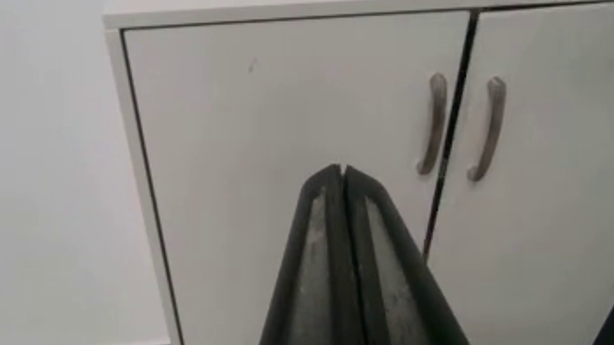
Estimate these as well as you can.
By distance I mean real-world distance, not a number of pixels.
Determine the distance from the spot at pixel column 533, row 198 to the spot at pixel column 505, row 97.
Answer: The straight-line distance between the spot at pixel column 533, row 198 and the spot at pixel column 505, row 97 is 0.099 meters.
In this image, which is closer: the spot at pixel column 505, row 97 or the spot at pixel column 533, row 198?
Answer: Checking the spot at pixel column 505, row 97 against the spot at pixel column 533, row 198, the one with less depth is the spot at pixel column 505, row 97.
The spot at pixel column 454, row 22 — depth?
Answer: The spot at pixel column 454, row 22 is at a depth of 0.325 meters.
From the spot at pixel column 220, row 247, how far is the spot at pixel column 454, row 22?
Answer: A string stretched from the spot at pixel column 220, row 247 to the spot at pixel column 454, row 22 would measure 0.198 meters.
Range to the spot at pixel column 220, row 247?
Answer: The spot at pixel column 220, row 247 is at a depth of 0.381 meters.
